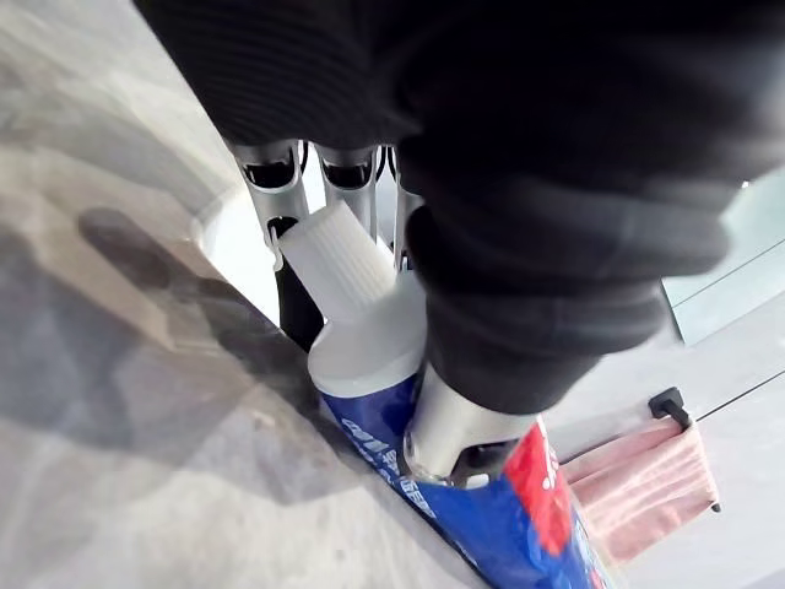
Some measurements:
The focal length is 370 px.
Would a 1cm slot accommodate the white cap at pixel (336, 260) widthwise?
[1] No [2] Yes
1
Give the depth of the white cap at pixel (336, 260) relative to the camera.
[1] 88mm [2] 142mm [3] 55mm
1
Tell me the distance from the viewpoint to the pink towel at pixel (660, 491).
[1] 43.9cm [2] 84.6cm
2
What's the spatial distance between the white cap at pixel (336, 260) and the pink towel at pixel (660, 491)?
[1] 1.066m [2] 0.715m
1
